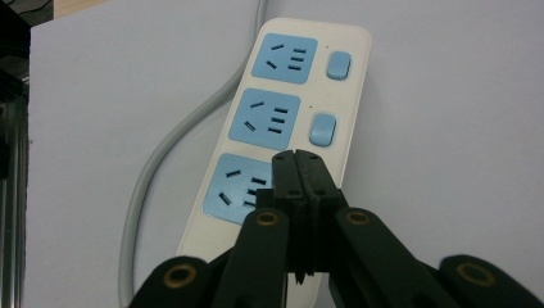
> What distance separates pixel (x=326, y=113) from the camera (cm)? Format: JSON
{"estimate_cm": 15.2}
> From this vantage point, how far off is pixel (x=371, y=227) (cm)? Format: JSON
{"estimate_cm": 6.8}
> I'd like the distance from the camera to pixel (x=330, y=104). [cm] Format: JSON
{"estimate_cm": 15.3}
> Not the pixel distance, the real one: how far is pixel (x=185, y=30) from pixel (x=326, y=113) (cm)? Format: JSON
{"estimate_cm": 15.1}
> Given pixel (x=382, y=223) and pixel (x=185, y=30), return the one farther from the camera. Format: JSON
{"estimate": "pixel (x=185, y=30)"}
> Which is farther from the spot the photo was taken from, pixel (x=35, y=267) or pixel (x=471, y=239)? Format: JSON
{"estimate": "pixel (x=35, y=267)"}
